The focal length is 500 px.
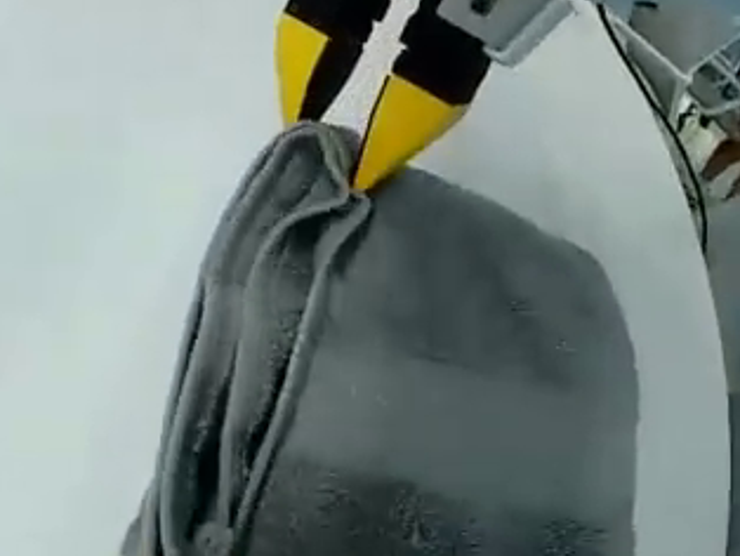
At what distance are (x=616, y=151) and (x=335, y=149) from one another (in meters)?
0.30

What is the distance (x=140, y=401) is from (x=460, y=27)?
160 millimetres

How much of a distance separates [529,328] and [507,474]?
0.06 m

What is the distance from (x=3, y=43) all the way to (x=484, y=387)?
13.54 inches

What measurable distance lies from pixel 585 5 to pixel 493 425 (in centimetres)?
76.8

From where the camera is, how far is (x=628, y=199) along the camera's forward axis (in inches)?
13.35

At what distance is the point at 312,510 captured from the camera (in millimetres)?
123

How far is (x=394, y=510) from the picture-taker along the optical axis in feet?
0.43

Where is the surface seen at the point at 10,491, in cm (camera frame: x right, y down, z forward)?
(-11.5, 6.9, 12.2)

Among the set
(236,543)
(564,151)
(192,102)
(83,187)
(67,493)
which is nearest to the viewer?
(236,543)

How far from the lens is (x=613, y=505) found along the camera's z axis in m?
0.15

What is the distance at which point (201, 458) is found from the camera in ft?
0.38

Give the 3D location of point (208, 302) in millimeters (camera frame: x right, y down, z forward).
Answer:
(-45, 7, 134)

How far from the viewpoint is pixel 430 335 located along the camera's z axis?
164 mm

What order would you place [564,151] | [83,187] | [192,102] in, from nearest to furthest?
1. [83,187]
2. [192,102]
3. [564,151]

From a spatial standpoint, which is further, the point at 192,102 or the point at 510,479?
the point at 192,102

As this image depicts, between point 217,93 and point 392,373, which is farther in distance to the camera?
point 217,93

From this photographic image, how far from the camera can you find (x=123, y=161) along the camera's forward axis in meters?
0.21

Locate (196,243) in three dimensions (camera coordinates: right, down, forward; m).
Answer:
(-0.070, -0.015, 0.197)

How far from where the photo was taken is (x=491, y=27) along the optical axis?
0.13m

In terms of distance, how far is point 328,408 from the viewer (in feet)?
0.46

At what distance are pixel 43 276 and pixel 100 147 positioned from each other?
0.256ft

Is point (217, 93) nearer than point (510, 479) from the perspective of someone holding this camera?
No
